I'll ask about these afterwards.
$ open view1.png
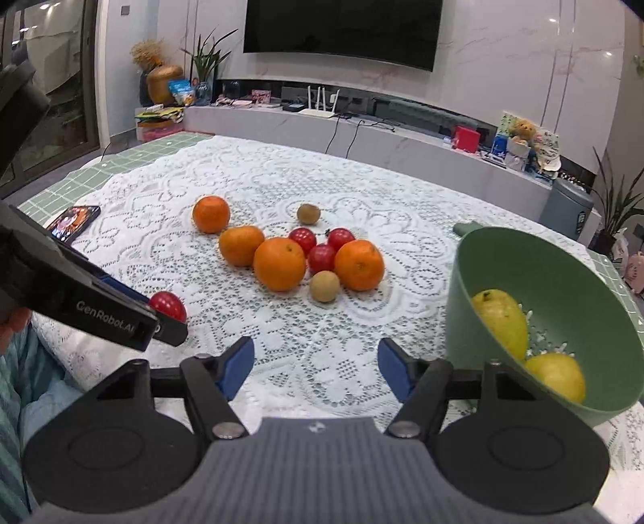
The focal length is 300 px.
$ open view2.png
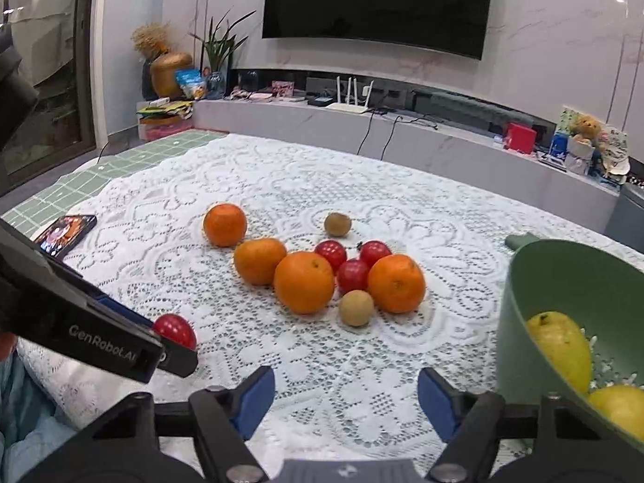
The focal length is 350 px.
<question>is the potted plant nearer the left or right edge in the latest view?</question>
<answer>left</answer>
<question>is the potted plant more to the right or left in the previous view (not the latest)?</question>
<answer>left</answer>
